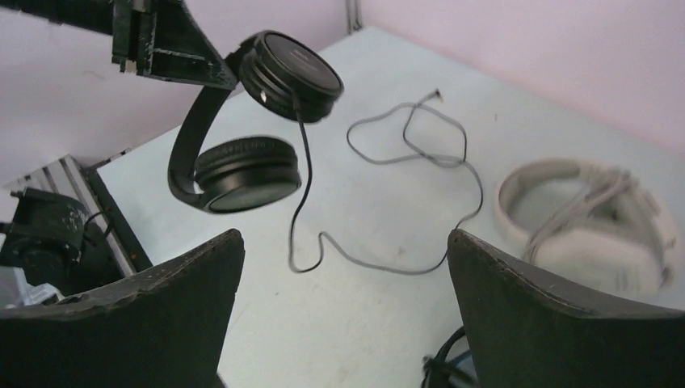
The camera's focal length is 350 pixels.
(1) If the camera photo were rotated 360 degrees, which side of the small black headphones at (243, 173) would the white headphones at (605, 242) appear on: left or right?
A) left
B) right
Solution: B) right
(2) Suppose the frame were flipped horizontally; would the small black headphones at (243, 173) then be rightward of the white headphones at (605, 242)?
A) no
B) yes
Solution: B) yes
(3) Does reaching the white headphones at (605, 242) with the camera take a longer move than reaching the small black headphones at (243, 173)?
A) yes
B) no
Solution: A) yes
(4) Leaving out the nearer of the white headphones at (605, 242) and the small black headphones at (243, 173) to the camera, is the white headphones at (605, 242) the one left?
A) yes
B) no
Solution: A) yes
